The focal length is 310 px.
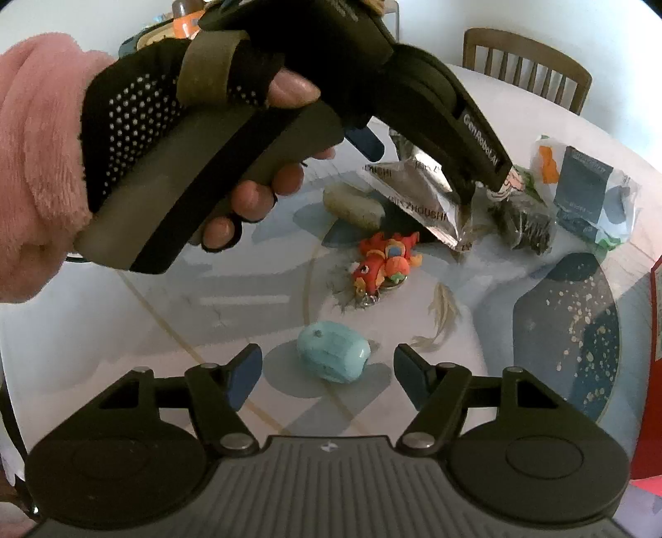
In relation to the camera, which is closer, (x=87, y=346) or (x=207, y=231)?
(x=207, y=231)

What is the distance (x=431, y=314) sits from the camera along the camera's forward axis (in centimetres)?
18.1

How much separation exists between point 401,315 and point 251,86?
0.486 feet

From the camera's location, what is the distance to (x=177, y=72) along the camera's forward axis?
7.4cm

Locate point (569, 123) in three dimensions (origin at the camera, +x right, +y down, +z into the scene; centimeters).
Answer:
(36.7, -23.2, 31.8)

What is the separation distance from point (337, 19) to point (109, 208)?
0.304 feet

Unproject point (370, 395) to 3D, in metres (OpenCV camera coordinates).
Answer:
(0.023, 0.065, 0.157)

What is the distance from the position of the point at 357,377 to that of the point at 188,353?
108mm

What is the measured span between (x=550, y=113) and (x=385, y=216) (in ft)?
1.26

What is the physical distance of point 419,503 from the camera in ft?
0.13

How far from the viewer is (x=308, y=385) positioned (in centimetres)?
16.3

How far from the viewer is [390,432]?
0.14 meters

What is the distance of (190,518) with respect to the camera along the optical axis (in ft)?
0.11

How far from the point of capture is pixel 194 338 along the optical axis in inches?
7.29

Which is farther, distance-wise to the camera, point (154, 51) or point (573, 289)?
point (573, 289)

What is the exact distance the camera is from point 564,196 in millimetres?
194

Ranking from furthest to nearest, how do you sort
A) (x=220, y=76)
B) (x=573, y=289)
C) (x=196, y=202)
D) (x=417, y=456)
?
1. (x=573, y=289)
2. (x=196, y=202)
3. (x=220, y=76)
4. (x=417, y=456)
